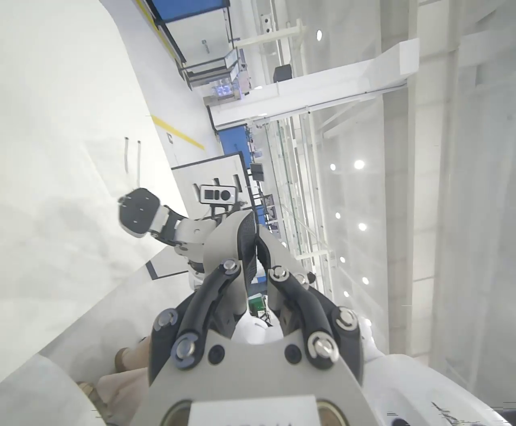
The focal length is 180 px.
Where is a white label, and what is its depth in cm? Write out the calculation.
Pixel: (291, 410)
Endpoints: (190, 410), (317, 410)
Apparent span = 317 − 190 = 127 px
Physical span ≈ 3.3 cm
Distance from the camera = focal length × physical span ÷ apparent span = 180 × 3.3 ÷ 127 = 4.7 cm
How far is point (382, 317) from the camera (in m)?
3.773
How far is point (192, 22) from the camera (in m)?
1.936
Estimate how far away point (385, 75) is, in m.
2.447
